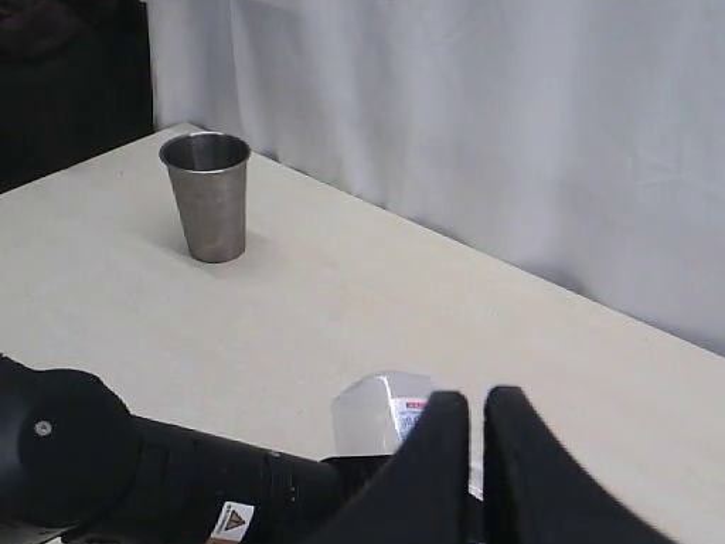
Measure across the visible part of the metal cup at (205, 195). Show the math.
Real size ≈ 14.3 cm
Edges: (205, 132), (205, 261)
Apparent size = 261 − 132 = 129 px
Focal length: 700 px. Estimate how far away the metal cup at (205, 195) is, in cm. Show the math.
Distance from the camera = focal length × real size / apparent size = 700 × 14.3 / 129 = 77.6 cm
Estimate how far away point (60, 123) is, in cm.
93.5
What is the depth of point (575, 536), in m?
0.071
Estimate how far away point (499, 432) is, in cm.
9.8
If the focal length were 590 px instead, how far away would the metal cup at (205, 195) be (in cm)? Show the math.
Distance from the camera = focal length × real size / apparent size = 590 × 14.3 / 129 = 65.4 cm
